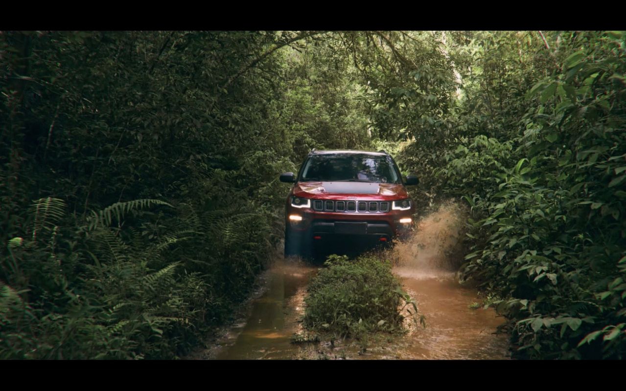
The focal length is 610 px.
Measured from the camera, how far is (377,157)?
1157cm

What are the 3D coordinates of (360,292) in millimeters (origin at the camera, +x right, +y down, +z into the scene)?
(537, 1098, 6922)

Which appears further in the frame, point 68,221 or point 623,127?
point 68,221

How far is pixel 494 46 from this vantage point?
11.7m

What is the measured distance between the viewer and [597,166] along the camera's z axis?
4.73 meters

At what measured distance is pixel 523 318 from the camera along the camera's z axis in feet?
19.3

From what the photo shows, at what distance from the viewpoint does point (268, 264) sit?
10.8m

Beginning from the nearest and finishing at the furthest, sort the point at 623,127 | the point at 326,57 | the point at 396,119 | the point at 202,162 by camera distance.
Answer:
the point at 623,127 → the point at 202,162 → the point at 396,119 → the point at 326,57

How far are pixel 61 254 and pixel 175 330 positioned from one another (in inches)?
49.9

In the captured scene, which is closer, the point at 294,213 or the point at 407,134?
the point at 294,213

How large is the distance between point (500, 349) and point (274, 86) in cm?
702

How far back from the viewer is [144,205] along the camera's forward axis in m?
7.28

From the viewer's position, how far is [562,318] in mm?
4703

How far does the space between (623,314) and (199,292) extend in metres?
3.95

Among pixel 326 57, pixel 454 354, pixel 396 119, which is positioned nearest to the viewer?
pixel 454 354

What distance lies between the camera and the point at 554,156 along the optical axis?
612 cm

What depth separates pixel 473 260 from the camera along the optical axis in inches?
358

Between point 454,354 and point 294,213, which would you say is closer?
point 454,354

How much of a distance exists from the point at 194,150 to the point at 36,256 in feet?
11.7

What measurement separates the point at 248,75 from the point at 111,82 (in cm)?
415

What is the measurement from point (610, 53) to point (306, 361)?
4119 millimetres

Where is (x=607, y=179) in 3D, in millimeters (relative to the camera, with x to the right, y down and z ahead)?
(2388, -133, 4973)

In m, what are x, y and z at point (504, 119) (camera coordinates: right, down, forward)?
(3.24, -1.28, 10.36)
